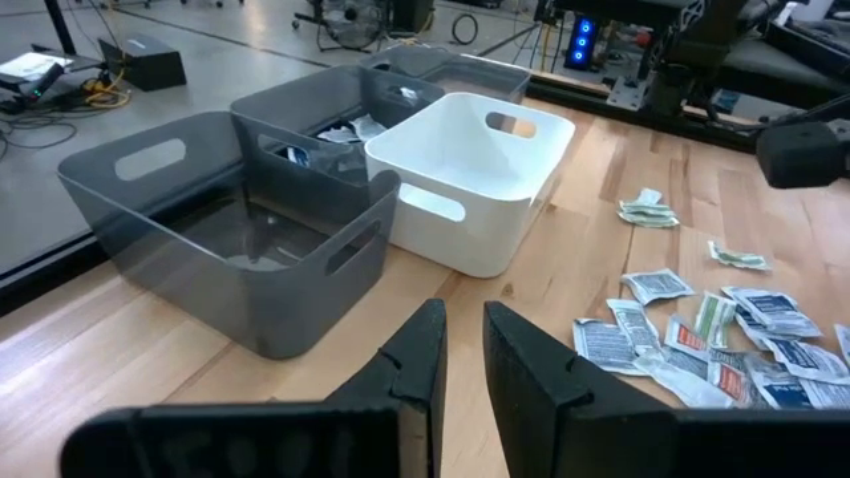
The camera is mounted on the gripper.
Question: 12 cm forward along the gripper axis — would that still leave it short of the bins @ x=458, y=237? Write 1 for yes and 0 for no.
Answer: 1

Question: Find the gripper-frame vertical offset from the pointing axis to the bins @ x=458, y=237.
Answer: down by 5.8 cm

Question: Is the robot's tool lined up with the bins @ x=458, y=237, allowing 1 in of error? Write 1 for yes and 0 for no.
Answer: 0

